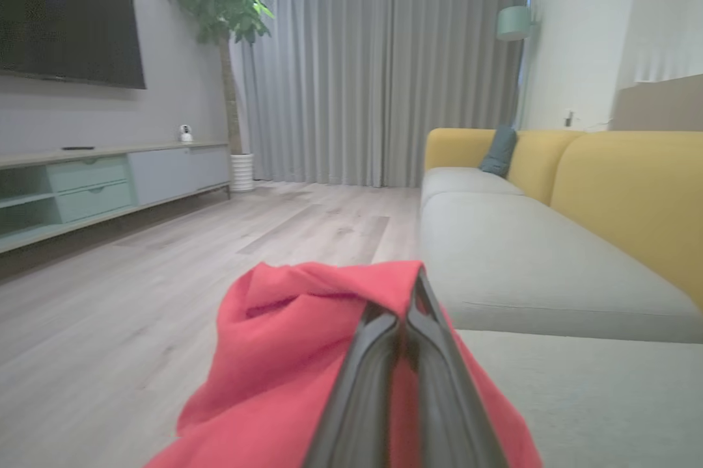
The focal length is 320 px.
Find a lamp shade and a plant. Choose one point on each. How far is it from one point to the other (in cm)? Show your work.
Lamp shade: at (513, 17), depth ≈ 264.9 cm
Plant: at (227, 17), depth ≈ 262.0 cm
Difference across the image ≈ 243.9 cm
Depth difference = 264.9 - 262.0 = 2.9 cm
Straight-line distance = √(difference across the image² + depth difference²) = √(243.9² + 2.9²) = 243.9 cm
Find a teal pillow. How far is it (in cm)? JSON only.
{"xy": [499, 155], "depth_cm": 232.4}
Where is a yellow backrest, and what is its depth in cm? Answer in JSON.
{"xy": [696, 199], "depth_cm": 71.0}
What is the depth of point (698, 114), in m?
1.075
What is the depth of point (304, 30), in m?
3.316
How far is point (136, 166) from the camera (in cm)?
183.7
